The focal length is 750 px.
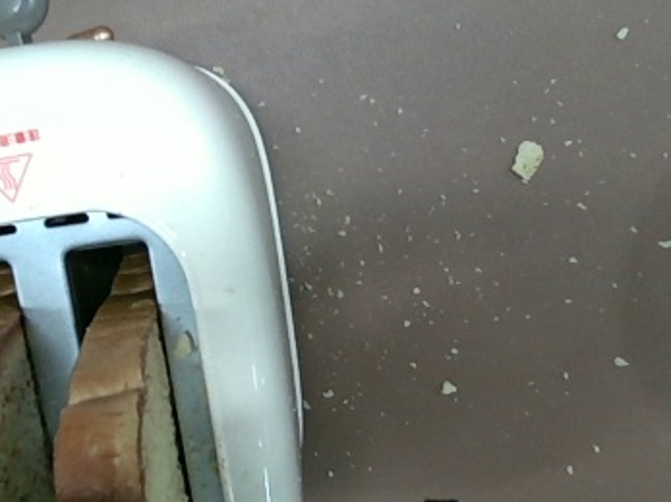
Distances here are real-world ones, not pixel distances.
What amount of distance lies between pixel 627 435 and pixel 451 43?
0.223 metres

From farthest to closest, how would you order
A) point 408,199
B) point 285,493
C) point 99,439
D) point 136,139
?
point 408,199
point 285,493
point 136,139
point 99,439

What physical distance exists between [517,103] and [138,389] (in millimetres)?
264

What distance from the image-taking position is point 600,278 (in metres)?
0.394

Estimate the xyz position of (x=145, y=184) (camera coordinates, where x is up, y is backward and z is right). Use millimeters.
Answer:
(19, -206, -53)

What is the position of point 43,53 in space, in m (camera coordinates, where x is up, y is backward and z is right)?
(0.056, -0.204, -0.083)

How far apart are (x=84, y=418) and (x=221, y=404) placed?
63 millimetres

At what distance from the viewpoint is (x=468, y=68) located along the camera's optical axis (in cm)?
37.1

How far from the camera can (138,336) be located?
193mm

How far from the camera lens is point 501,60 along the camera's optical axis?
372 mm

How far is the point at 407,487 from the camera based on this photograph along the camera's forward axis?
0.405 m

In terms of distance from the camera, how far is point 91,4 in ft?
1.147

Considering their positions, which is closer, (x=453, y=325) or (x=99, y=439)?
(x=99, y=439)

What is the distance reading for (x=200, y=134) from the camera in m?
0.208

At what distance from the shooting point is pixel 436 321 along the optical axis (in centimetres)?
39.1

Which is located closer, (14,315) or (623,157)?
(14,315)

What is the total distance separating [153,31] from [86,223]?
6.93 inches

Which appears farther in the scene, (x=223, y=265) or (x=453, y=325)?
(x=453, y=325)

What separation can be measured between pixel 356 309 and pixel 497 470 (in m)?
0.115

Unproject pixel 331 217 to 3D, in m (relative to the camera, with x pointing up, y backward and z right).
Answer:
(0.017, -0.377, -0.003)

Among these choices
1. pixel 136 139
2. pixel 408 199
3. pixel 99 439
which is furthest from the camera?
pixel 408 199

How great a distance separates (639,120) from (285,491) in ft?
0.863

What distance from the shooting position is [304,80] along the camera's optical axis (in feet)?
1.198
